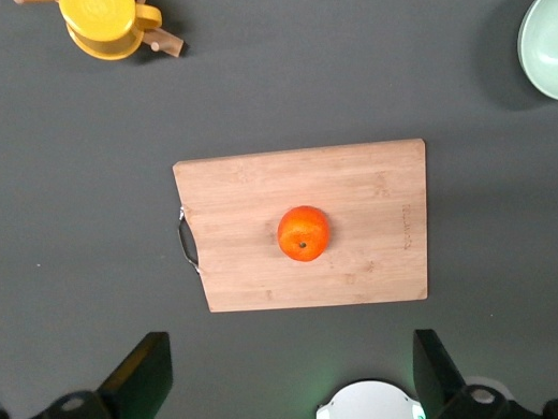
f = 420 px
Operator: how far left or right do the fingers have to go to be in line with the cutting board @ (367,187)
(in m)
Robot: My estimate is 0.072 m to the right.
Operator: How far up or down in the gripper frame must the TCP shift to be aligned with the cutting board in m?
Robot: The cutting board is 0.045 m up.
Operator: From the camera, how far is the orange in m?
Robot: Approximately 0.520 m.
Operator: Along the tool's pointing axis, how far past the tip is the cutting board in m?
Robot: 0.389 m or so.
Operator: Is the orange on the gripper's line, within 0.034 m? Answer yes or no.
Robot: Yes.
